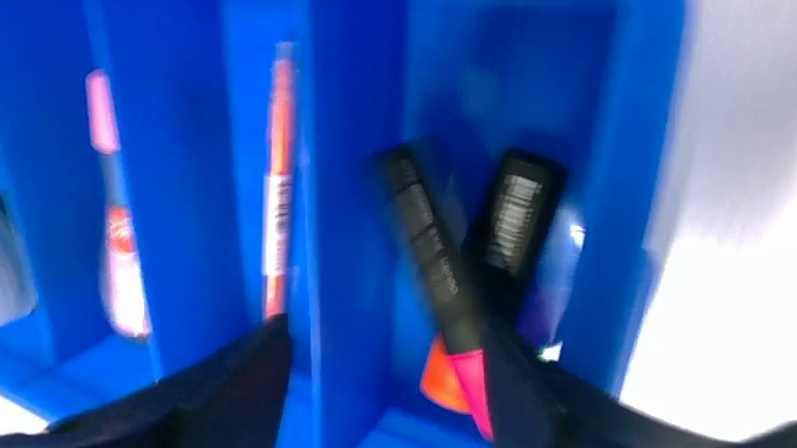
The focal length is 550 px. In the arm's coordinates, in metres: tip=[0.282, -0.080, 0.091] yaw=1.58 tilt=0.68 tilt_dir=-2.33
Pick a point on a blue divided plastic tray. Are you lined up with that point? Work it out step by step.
Blue divided plastic tray: pixel (484, 42)
Where the gripper would land if it went straight down: (447, 278)
Offset right in the picture: about -0.005 m (measured in the arm's xy plane; from this camera angle, the point appears right of the landing spot)
Offset up in the picture: about 0.072 m
Picture right, in the arm's axes = (cos(yaw), sin(yaw)) = (cos(1.58), sin(1.58)) = (-0.009, 1.000)
Picture up, in the arm's axes = (-sin(yaw), cos(yaw)) = (-1.000, -0.009)
Move = offset right * picture right + offset up * picture up = -0.005 * (-0.009, 1.000) + 0.072 * (-1.000, -0.009) = (-0.072, -0.006) m
New position = tip + move = (0.282, -0.080) + (-0.072, -0.006) = (0.210, -0.086) m
Distance to move = sqrt((-0.072)^2 + (-0.006)^2) = 0.072 m
Lined up (within 0.02 m)? 0.072 >= 0.02, so no
